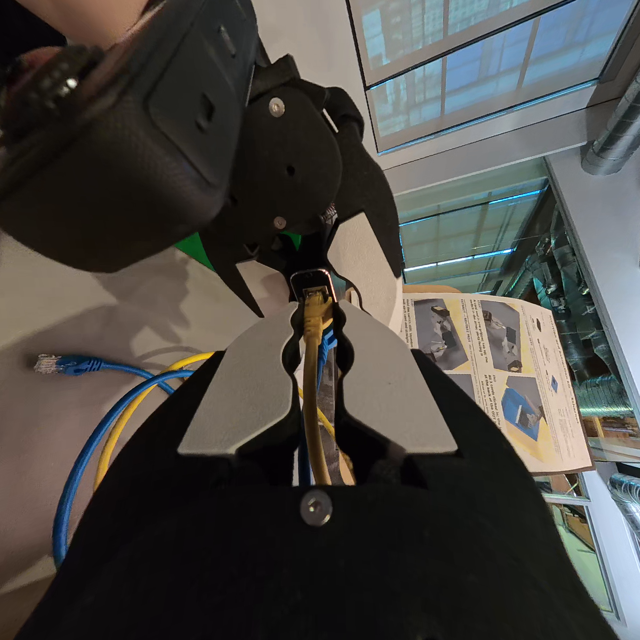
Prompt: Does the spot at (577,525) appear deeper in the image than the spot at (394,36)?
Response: Yes.

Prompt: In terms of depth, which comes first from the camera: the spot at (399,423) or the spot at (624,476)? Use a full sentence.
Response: Of the spot at (399,423) and the spot at (624,476), the shallower in depth is the spot at (399,423).

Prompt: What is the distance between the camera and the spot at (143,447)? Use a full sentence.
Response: Looking through the camera, the spot at (143,447) is about 0.06 metres away.

